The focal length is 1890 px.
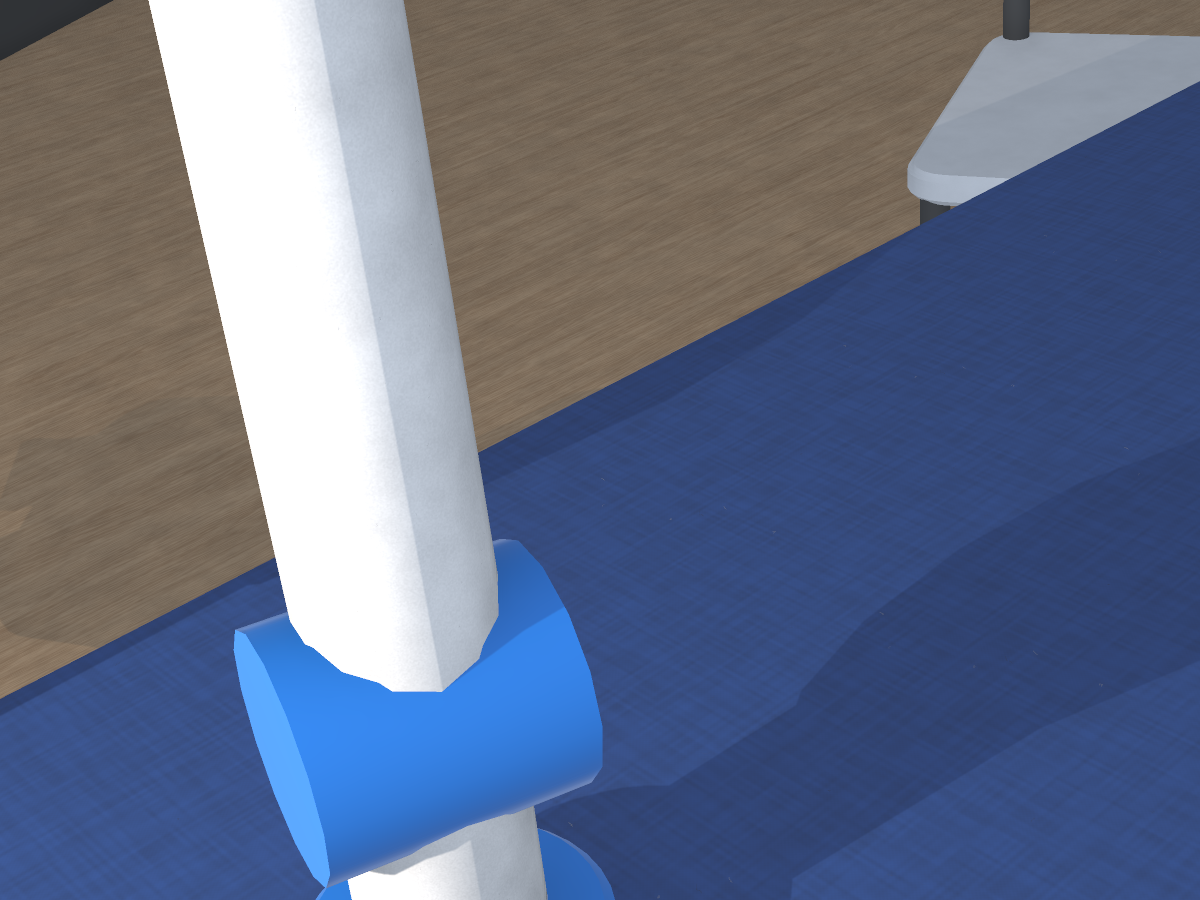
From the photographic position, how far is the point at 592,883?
0.681 meters

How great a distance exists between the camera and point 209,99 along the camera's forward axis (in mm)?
498

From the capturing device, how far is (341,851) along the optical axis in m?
0.582

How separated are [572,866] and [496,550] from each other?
5.44 inches

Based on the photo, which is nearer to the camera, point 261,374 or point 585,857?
point 261,374

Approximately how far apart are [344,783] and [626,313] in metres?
2.053

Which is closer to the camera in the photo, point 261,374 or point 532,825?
point 261,374

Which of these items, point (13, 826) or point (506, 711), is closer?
point (506, 711)

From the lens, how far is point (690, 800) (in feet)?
2.520

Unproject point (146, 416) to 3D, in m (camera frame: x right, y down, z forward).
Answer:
(-0.594, -0.044, 2.477)

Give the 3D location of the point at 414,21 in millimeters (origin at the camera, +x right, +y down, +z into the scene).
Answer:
(-382, -883, 3896)

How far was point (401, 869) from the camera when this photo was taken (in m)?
0.618

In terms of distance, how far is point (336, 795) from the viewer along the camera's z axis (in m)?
0.573

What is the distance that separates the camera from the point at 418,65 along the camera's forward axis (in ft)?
11.947

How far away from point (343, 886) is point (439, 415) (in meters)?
0.226

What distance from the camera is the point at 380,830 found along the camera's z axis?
0.585m

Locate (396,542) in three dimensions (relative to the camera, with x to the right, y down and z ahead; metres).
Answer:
(-0.060, 0.027, 0.558)

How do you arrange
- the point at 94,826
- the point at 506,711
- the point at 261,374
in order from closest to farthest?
the point at 261,374
the point at 506,711
the point at 94,826

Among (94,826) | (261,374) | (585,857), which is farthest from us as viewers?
(94,826)

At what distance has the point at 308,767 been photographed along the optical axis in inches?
22.38

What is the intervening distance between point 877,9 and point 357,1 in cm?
330.9

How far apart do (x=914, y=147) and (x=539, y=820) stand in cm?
240.5

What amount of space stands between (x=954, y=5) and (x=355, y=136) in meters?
3.311
